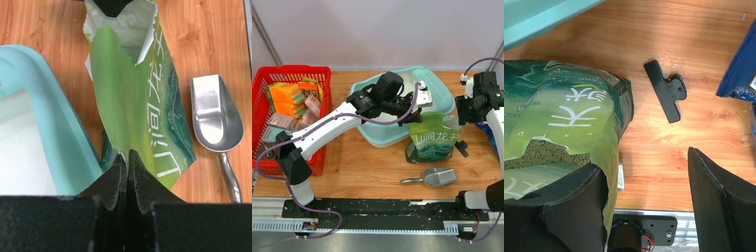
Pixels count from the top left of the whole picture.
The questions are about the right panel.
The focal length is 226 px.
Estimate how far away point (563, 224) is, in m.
0.061
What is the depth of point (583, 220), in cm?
7.7
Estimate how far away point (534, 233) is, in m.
0.053
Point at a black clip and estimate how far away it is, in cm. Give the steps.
Pixel: (666, 97)
Edge pixels: (656, 94), (683, 82)
Size in pixels = sqrt((683 - 656)^2 + (94 - 82)^2) = 30 px
Real size: about 4.5 cm
Depth = focal length * real size / size in pixels = 226 * 4.5 / 30 = 33.9 cm
